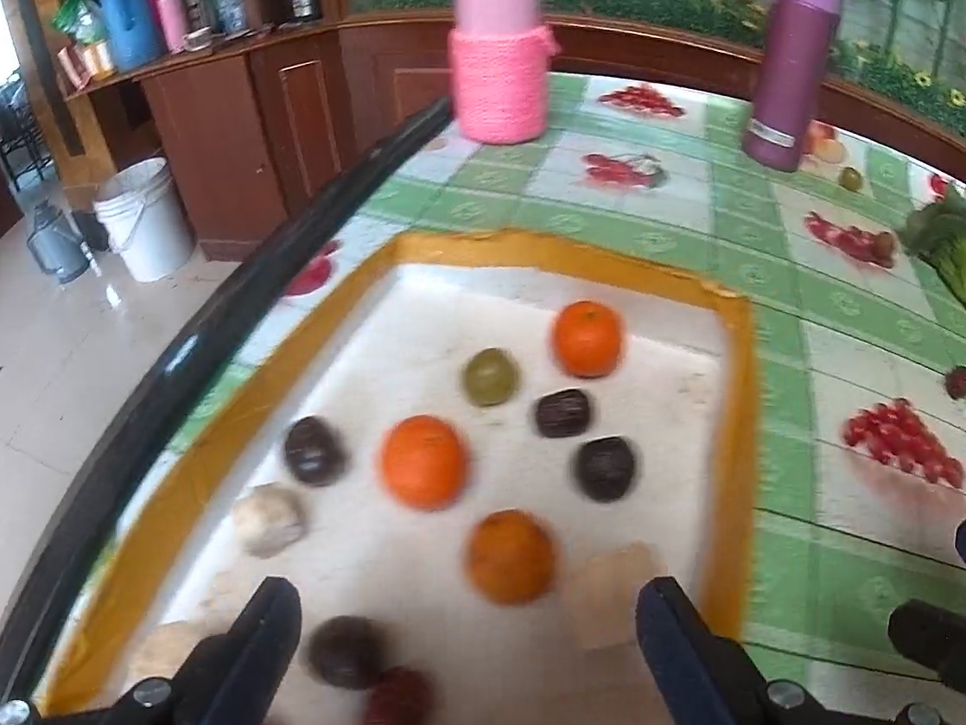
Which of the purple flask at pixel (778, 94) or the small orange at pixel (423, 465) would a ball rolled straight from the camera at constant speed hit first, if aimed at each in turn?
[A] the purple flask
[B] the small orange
B
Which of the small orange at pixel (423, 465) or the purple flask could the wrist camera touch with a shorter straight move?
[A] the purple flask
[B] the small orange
B
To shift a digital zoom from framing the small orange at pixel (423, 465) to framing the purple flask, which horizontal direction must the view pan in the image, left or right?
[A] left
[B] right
B
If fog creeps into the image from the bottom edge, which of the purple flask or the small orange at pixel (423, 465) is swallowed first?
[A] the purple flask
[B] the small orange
B
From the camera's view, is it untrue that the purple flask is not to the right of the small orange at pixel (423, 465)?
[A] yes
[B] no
A
